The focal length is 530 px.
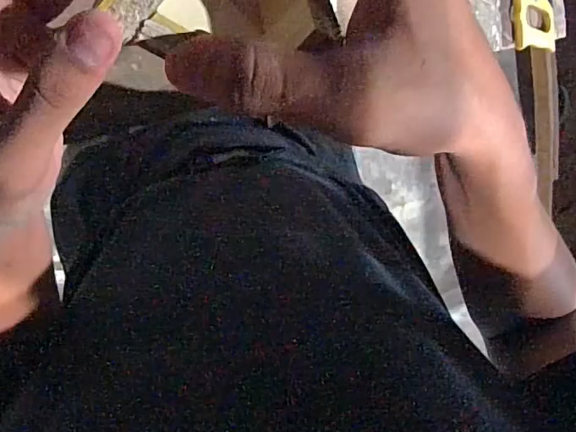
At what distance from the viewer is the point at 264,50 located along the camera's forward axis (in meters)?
0.142

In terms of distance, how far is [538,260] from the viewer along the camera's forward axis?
0.265 metres

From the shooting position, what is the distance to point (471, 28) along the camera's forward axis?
0.530 ft

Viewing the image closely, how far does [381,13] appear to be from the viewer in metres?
0.147

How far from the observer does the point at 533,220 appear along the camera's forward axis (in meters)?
0.233
